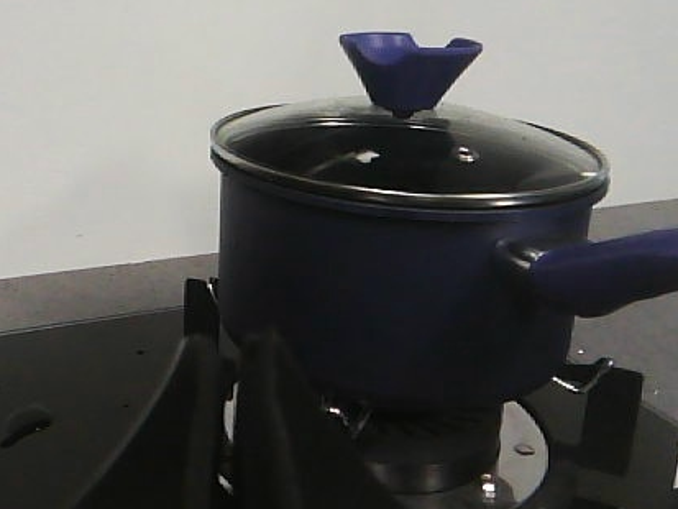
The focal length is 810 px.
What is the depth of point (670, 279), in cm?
23.9
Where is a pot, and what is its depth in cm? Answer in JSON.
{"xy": [403, 229], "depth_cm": 28.8}
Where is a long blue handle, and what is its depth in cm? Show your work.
Position in the image: (588, 279)
Opposite edges: (642, 234), (645, 298)
Span in pixels = √((645 - 642)² + (298 - 234)²) = 64 px
Actual span ≈ 2.0 cm
Distance from the camera = focal length × actual span / span in pixels = 810 × 2.0 / 64 = 25.3 cm
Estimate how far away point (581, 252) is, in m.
0.27
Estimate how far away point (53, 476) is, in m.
0.37
